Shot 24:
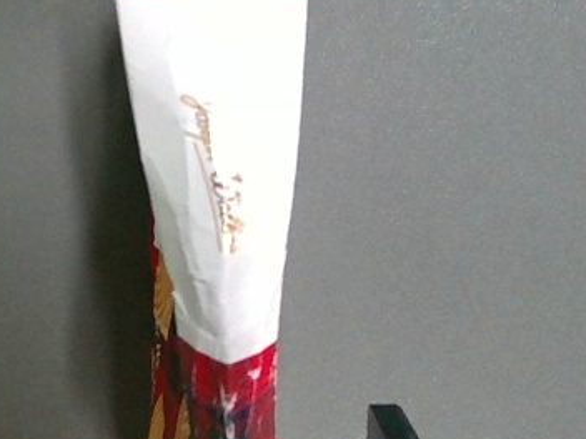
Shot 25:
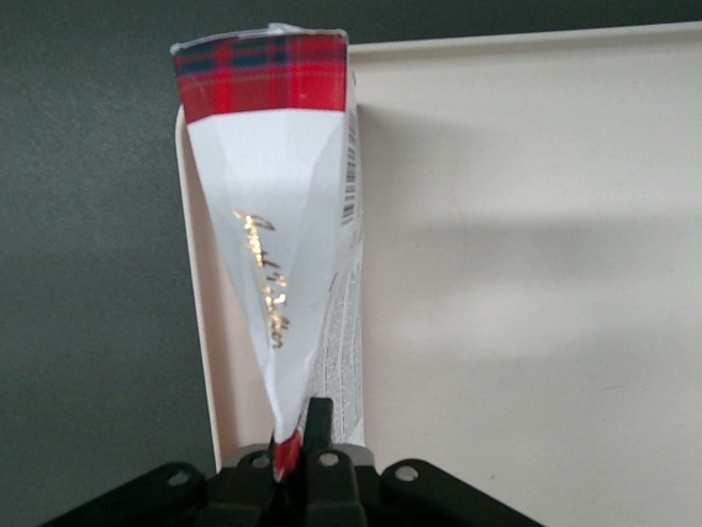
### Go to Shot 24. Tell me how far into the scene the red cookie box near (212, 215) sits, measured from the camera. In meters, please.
0.123 meters.

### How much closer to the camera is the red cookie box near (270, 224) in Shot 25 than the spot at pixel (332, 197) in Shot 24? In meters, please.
0.127 meters.

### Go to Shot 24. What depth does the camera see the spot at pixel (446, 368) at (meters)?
0.252 meters.

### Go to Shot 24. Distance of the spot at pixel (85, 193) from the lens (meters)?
0.228 meters.

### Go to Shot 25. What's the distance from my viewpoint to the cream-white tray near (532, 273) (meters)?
0.222 meters.

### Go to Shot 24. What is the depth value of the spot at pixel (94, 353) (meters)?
0.239 meters.

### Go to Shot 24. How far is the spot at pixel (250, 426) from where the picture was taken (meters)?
0.132 meters.

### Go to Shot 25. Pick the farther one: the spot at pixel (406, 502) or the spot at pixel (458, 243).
The spot at pixel (458, 243).

